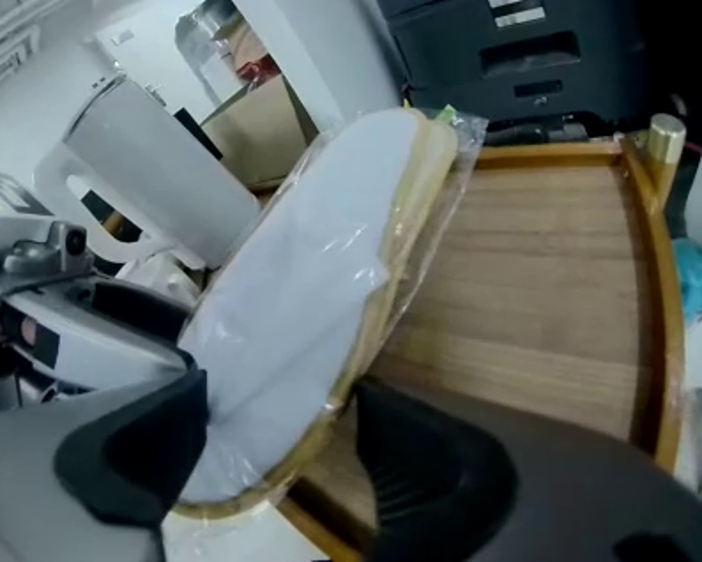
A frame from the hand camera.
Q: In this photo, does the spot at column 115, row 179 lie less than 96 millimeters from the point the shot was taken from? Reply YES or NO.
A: NO
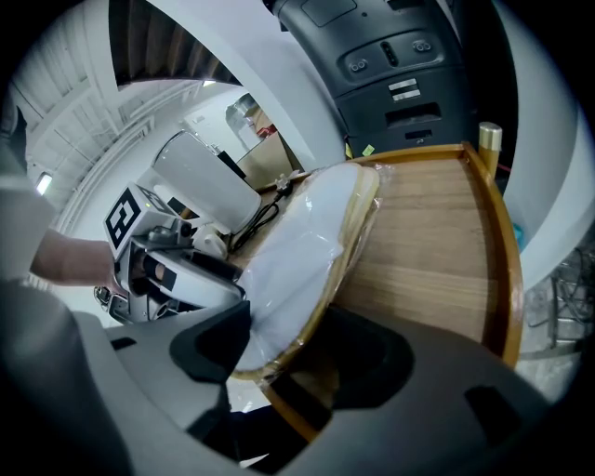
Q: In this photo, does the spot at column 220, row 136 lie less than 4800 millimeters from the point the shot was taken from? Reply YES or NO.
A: YES
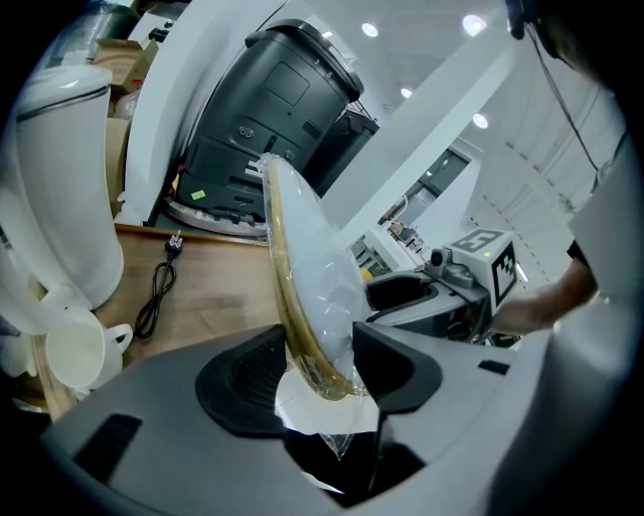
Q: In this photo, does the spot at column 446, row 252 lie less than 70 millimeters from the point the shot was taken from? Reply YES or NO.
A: NO
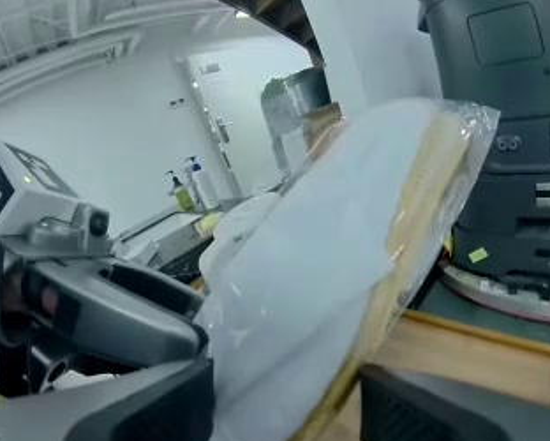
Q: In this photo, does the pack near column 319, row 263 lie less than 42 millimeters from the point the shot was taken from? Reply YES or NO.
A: NO
